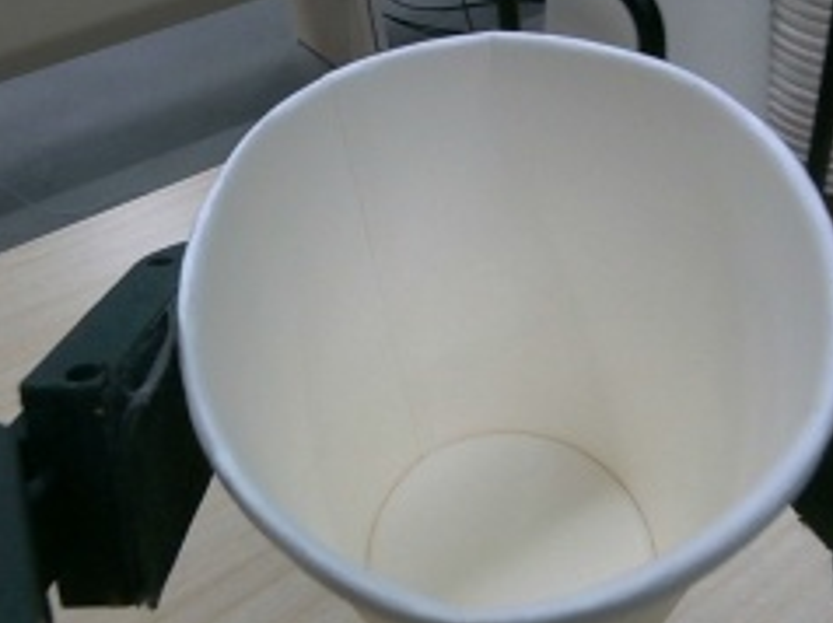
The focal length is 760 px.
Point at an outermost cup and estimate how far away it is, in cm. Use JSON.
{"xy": [512, 302], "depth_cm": 11.6}
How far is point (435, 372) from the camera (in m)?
0.130
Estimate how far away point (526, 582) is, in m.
0.116
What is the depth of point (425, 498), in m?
0.139
